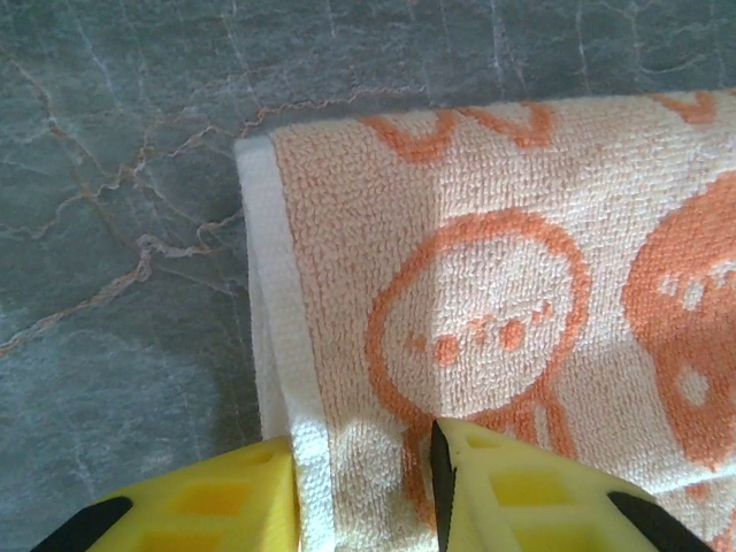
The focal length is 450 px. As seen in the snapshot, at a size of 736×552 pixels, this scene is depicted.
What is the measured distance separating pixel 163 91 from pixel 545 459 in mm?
96

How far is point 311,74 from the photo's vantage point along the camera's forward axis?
9.5 cm

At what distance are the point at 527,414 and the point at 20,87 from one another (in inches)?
4.72

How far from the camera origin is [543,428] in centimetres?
9.6

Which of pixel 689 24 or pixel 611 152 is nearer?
pixel 611 152

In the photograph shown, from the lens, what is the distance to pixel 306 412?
7.7cm

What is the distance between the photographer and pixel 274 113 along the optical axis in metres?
0.095

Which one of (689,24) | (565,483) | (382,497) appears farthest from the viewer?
(689,24)

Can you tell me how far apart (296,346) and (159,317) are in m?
0.037

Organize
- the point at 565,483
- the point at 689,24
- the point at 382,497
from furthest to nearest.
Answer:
the point at 689,24, the point at 382,497, the point at 565,483

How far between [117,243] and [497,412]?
0.085m

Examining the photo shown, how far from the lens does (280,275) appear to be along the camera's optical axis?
76mm

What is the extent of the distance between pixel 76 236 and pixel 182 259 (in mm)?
21

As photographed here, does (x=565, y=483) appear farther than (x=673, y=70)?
No

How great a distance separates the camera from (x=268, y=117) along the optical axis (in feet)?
0.311

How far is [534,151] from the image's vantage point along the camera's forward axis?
3.28 inches

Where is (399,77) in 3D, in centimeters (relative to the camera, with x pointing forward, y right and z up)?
(9.9, 0.8, 4.4)

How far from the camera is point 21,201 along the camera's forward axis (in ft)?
0.290

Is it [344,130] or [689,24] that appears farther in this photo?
[689,24]

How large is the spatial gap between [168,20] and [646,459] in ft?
0.446

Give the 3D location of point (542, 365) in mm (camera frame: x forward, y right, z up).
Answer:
(93, 37, -18)

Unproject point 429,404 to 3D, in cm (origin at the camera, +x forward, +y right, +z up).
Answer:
(8.7, 1.3, -2.4)

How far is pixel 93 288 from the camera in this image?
93 millimetres
